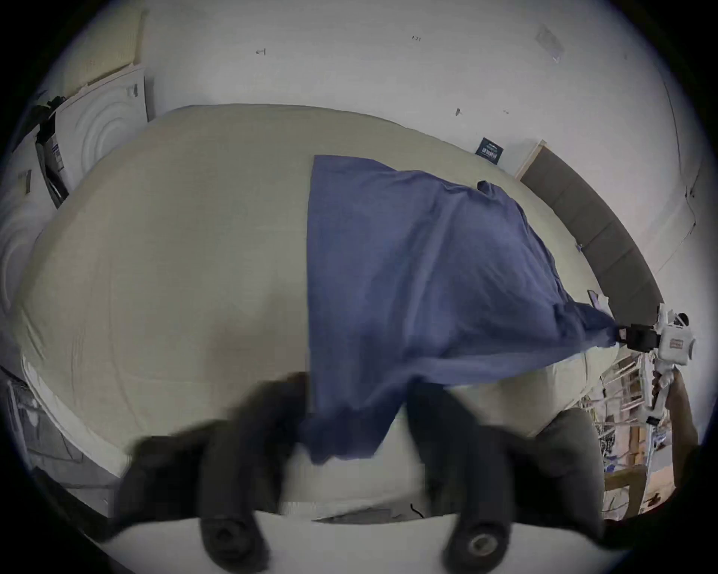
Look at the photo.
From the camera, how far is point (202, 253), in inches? 7.9 in
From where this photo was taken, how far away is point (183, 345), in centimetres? 14.8 cm
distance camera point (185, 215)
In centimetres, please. 21.9 cm
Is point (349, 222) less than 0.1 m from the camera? no
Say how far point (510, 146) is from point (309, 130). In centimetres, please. 119.0 cm
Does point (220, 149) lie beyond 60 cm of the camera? no
